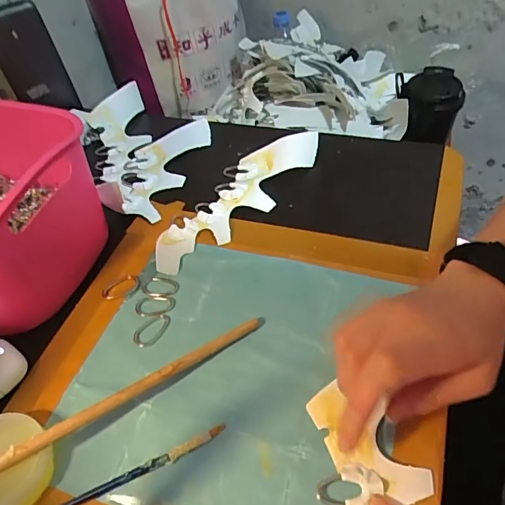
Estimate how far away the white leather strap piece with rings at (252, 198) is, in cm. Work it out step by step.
Edge pixels: (161, 273), (312, 132)
Real size ≈ 22.1 cm
Size in pixels = √((312 - 161)² + (273 - 132)²) = 207 px
Focal length ≈ 430 px
Depth = focal length × real size / size in pixels = 430 × 22.1 / 207 = 45.9 cm
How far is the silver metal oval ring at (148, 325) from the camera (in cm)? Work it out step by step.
Edge pixels: (137, 345), (168, 314)
Real size ≈ 3.7 cm
Size in pixels = √((168 - 137)² + (345 - 314)²) = 44 px
Depth = focal length × real size / size in pixels = 430 × 3.7 / 44 = 36.2 cm
